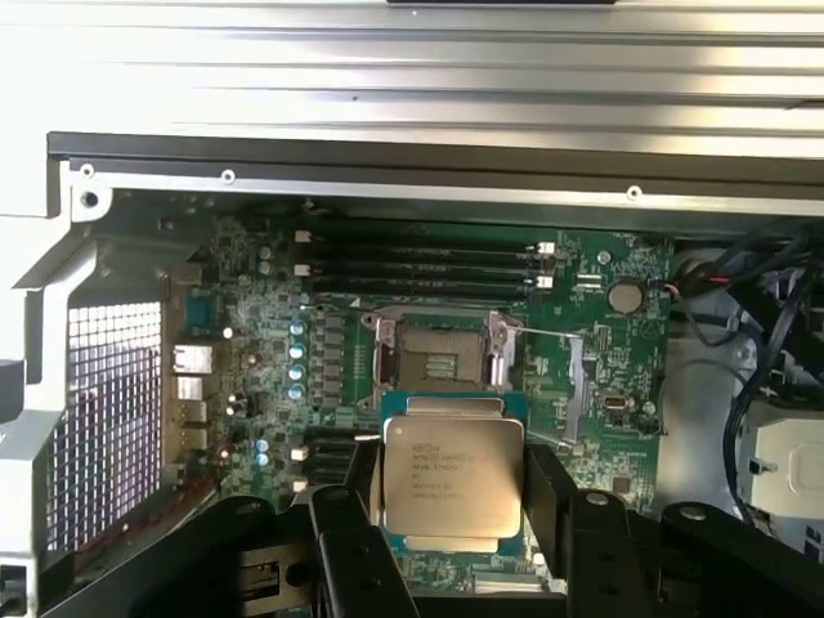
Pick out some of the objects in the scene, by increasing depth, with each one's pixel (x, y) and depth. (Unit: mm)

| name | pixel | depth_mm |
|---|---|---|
| black cable bundle | [757, 245] | 312 |
| green motherboard | [295, 301] | 330 |

